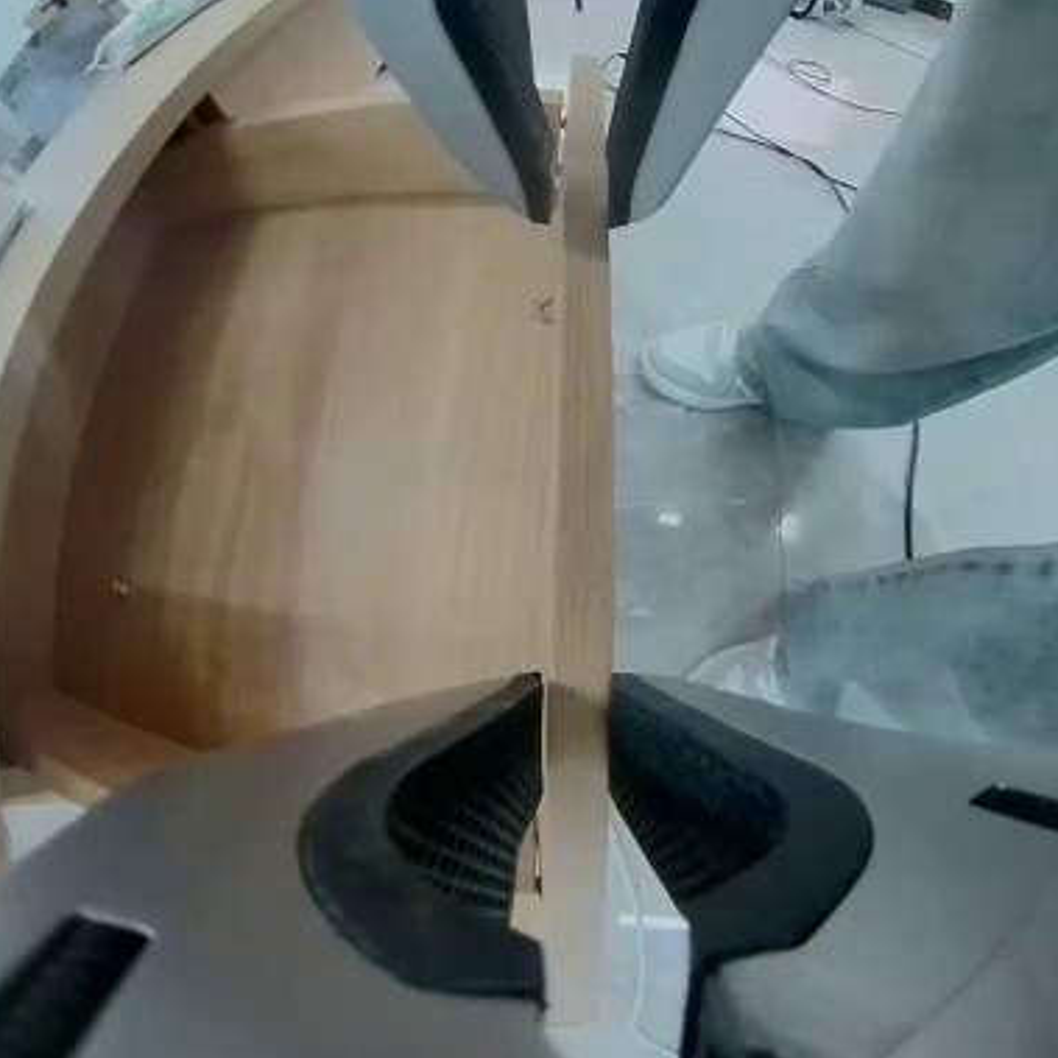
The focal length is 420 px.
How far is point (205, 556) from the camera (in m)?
0.14
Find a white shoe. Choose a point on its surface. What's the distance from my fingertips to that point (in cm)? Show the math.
Where the fingertips would meet: at (596, 666), depth ≈ 11.0 cm
White shoe: at (693, 364), depth ≈ 49.6 cm
Forward = object depth - fingertip depth = 49.6 - 11.0 = 38.6 cm
Right of the fingertips ≈ 14.7 cm
Down from the fingertips ≈ -18.7 cm
Straight-line distance = sqrt(forward^2 + right^2 + down^2) = sqrt(38.6^2 + 14.7^2 + (-18.7)^2) = 45.3 cm
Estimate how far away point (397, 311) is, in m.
0.16
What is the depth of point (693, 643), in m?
0.45
